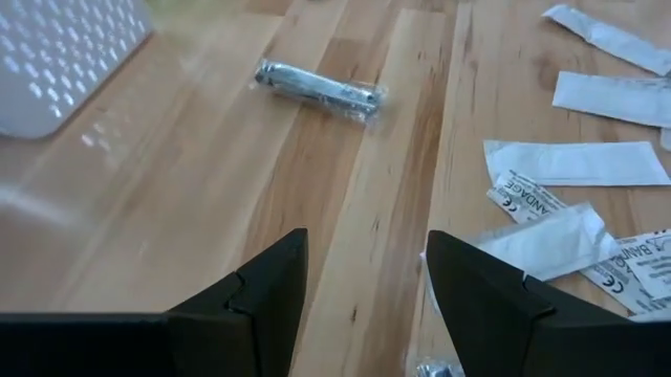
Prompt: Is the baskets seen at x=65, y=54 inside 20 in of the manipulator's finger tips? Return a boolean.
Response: true

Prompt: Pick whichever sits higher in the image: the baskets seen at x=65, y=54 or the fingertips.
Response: the baskets seen at x=65, y=54

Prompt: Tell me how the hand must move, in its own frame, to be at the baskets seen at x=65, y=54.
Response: 6.7 in to the left / 2.5 in up / 4.6 in forward

